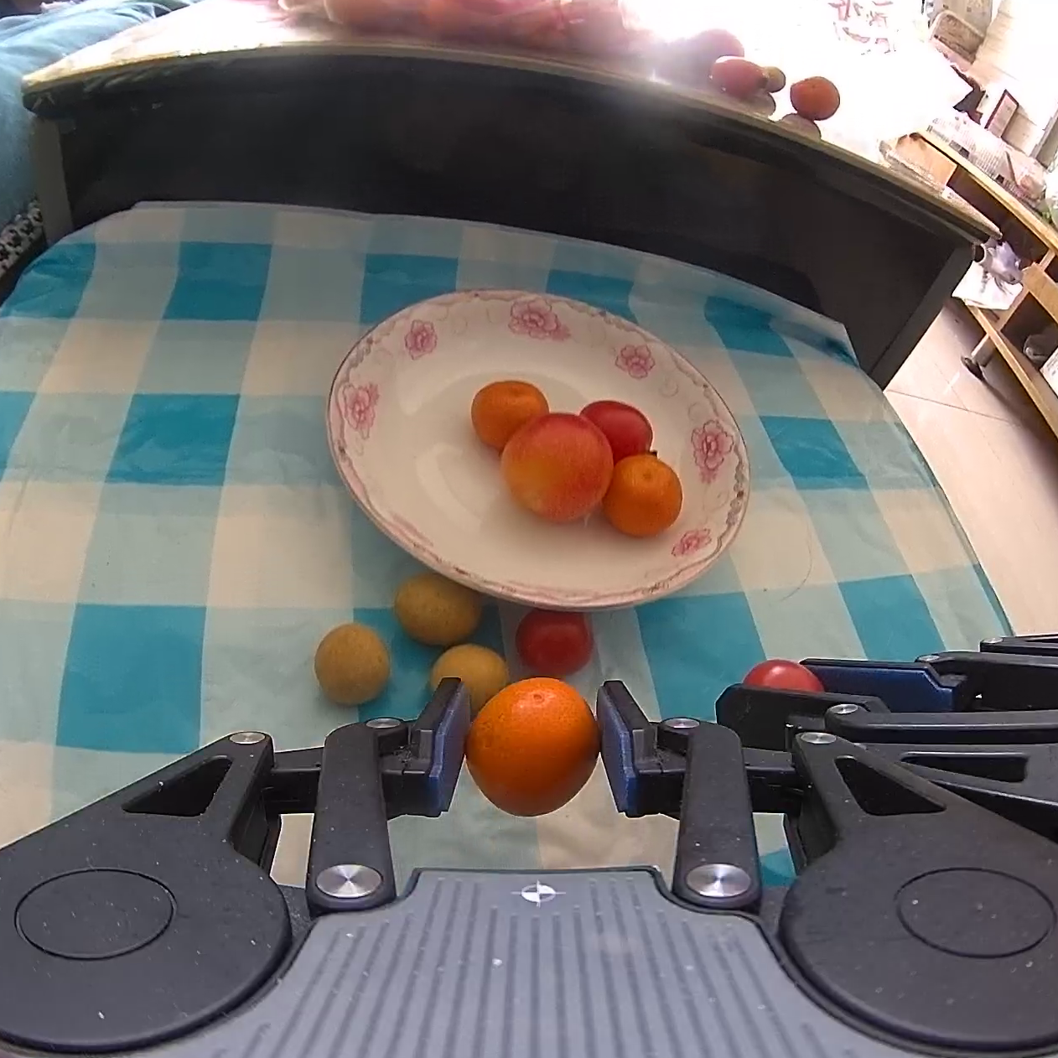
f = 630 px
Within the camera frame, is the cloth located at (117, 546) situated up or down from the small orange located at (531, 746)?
up
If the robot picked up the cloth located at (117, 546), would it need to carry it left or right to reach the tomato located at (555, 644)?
right
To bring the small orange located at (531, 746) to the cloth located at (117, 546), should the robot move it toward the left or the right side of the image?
left
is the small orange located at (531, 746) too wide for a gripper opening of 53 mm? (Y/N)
N
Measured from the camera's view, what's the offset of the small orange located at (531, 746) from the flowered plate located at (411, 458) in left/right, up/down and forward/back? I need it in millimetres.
53 mm right, 82 mm down and 131 mm back
